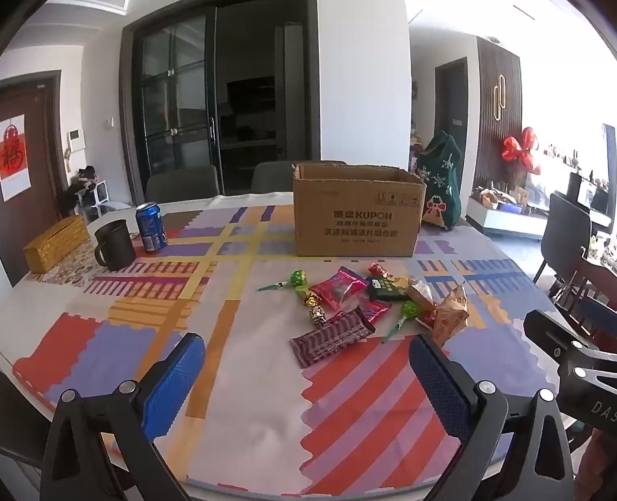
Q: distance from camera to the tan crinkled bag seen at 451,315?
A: The depth is 24.7 cm.
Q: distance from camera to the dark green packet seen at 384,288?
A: The depth is 35.0 cm.
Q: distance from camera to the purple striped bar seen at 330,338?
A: The depth is 27.2 cm.
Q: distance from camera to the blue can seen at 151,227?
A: The depth is 47.1 cm.
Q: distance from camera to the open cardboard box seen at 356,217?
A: The depth is 42.0 cm.
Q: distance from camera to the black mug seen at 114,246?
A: The depth is 42.0 cm.
